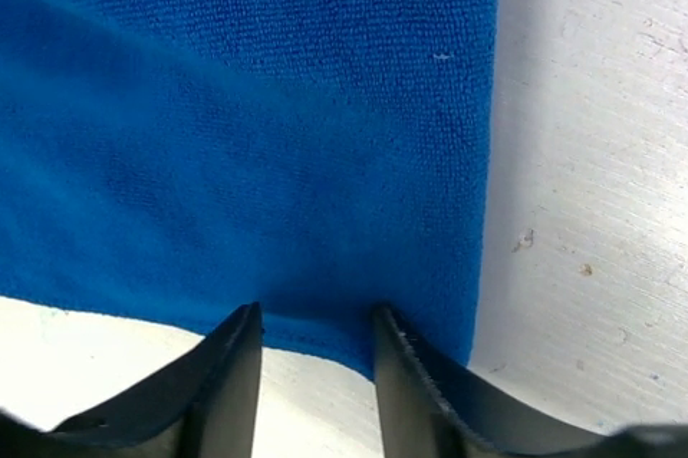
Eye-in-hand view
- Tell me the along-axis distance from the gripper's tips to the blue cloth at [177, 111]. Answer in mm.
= 38
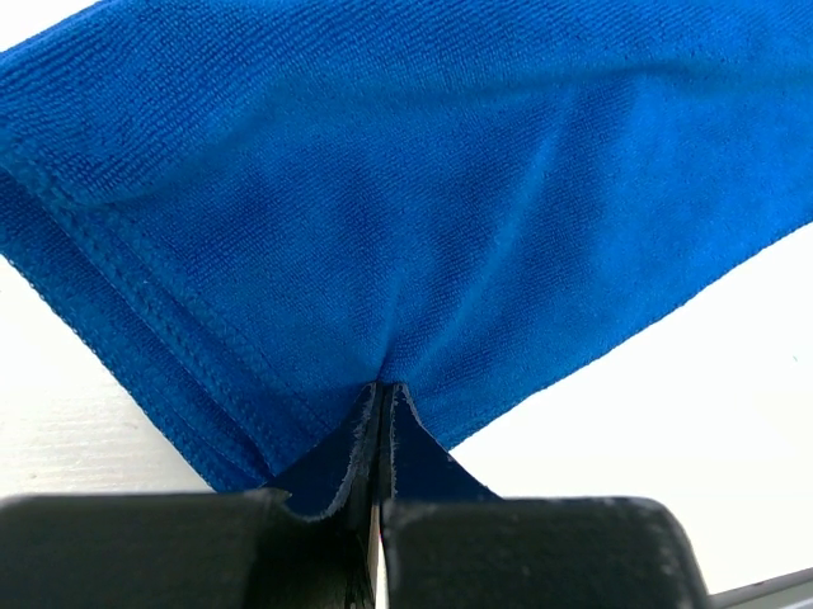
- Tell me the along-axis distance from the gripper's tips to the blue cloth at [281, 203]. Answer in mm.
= 21
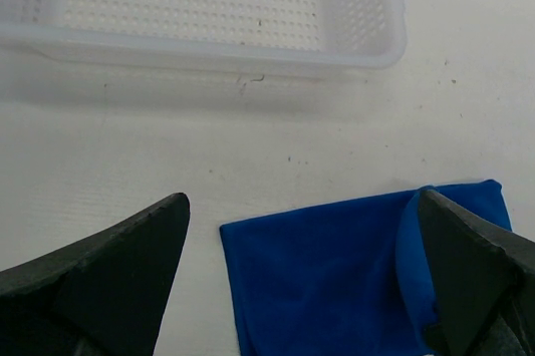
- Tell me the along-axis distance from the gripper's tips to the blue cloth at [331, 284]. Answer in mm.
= 54
